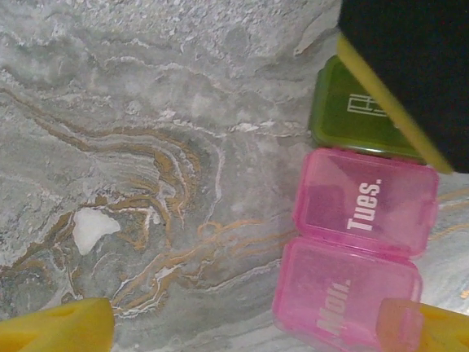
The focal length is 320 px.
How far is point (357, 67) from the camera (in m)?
0.063
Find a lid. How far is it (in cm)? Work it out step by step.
Position in the image: (361, 201)
Endpoints: (298, 188), (435, 216)
Span in the image = √((435 - 298)² + (216 - 188)²) = 140 px
Real span ≈ 4.1 cm
Distance from the camera = focal length × real span / span in the image = 320 × 4.1 / 140 = 9.4 cm
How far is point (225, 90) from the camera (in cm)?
12.8
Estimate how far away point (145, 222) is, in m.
0.131
